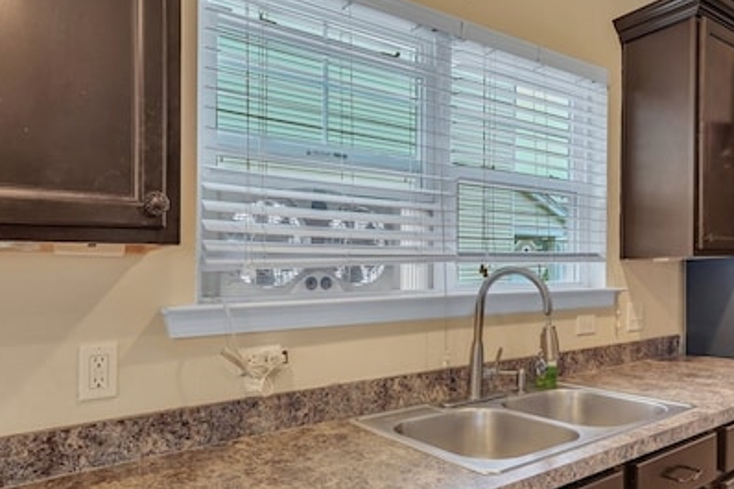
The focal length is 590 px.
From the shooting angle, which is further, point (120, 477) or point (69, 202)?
point (120, 477)

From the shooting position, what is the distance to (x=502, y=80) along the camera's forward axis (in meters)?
2.04

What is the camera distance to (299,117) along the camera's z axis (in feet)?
5.27

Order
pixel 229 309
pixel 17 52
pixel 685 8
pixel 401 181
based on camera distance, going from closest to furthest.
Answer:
1. pixel 17 52
2. pixel 229 309
3. pixel 401 181
4. pixel 685 8

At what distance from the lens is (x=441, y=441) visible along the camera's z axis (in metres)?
1.62

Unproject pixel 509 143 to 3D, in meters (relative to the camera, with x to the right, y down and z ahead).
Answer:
(0.50, -0.35, 2.06)

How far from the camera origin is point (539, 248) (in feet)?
7.10

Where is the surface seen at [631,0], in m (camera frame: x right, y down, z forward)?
(1.14, -1.05, 2.52)

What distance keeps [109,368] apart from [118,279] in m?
0.19

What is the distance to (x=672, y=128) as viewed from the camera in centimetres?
225

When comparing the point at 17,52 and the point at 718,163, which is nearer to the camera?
the point at 17,52

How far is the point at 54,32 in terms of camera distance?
968 mm

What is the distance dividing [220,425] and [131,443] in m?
0.19

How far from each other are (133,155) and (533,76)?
1554 mm

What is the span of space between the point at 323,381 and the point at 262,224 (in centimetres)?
44

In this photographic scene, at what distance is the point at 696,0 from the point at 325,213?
164 cm

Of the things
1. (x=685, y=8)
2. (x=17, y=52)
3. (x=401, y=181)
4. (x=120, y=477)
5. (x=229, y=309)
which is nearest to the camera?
(x=17, y=52)

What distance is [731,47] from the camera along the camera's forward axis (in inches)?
90.8

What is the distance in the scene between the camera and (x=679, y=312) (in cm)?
261

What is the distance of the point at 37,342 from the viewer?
123 centimetres

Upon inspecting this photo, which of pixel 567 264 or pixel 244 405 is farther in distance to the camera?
pixel 567 264

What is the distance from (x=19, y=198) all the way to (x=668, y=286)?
2.50 metres

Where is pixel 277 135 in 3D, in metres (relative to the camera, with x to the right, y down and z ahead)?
(-0.22, -0.27, 1.57)
